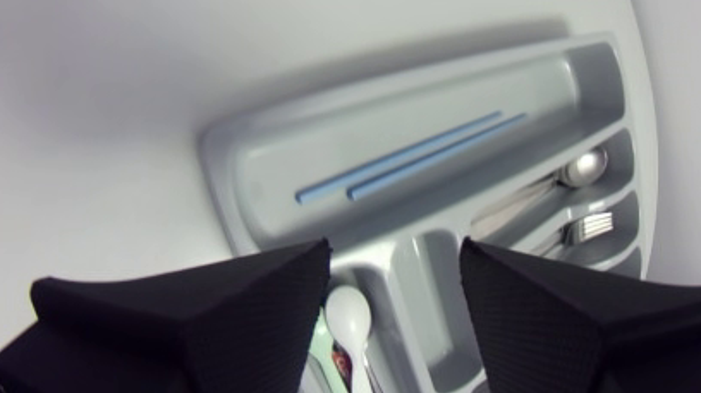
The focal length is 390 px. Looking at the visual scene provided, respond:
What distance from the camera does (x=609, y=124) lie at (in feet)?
0.929

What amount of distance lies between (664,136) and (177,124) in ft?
2.133

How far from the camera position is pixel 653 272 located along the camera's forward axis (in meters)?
0.568

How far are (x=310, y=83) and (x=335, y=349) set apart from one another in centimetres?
16.9

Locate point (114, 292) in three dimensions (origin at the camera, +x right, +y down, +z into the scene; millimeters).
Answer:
(-44, 19, 62)

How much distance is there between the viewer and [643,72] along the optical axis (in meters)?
0.422

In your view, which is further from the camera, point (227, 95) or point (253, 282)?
point (227, 95)

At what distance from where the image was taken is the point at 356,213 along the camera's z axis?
242 millimetres

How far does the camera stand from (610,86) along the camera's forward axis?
0.980 feet

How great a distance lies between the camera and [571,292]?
0.061 m

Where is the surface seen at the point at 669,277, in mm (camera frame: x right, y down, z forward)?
(578, 175, 538)

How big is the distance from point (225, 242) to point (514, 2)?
306 millimetres

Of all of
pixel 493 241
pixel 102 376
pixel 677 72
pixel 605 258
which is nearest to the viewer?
pixel 102 376

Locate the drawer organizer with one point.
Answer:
[416, 96]

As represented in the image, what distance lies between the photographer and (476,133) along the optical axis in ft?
0.929

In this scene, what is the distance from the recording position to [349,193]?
0.240 m

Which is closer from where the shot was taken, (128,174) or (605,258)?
(128,174)

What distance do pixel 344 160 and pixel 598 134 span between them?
21.2 centimetres
